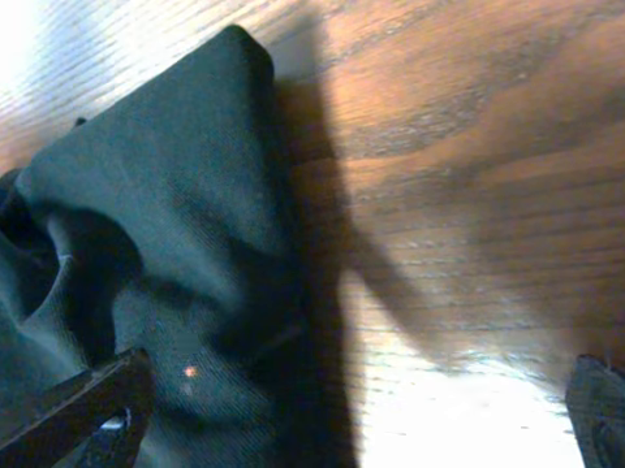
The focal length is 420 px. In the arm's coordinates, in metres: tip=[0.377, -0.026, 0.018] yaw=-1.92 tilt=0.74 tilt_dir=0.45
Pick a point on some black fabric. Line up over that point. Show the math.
Black fabric: pixel (123, 251)
Spot straight below the gripper: (419, 360)
Gap right in the image ≈ -0.107 m
Gap up in the image ≈ 0.030 m
Image right, in the arm's axes = (cos(yaw), sin(yaw)) = (cos(-1.92), sin(-1.92)) = (-0.342, -0.940)
Image up, in the arm's axes = (-sin(yaw), cos(yaw)) = (0.940, -0.342)
Move = gap right * image right + gap up * image up = -0.107 * (-0.342, -0.940) + 0.030 * (0.940, -0.342) = (0.065, 0.090) m
New position = tip + move = (0.377, -0.026) + (0.065, 0.090) = (0.442, 0.064) m
Distance to move = sqrt(0.065^2 + 0.090^2) = 0.111 m
Lined up before the move (within 0.02 m)? 0.111 >= 0.02, so no
